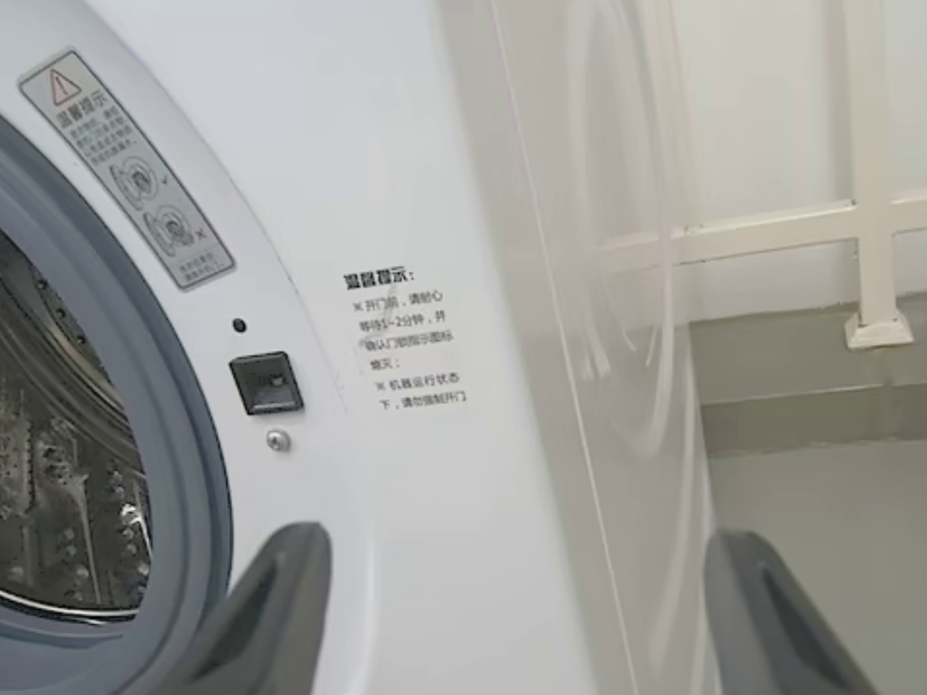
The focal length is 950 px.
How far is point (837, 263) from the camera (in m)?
1.052
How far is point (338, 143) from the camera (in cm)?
25.7
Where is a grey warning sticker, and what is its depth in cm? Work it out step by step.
Location: (80, 107)
Edge pixels: (45, 67), (218, 277)
Apparent size = sqrt((218 - 45)**2 + (277 - 67)**2) = 272 px
True size ~ 8.2 cm
Distance from the camera = focal length * true size / apparent size = 950 * 8.2 / 272 = 28.6 cm
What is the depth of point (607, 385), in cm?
37.6
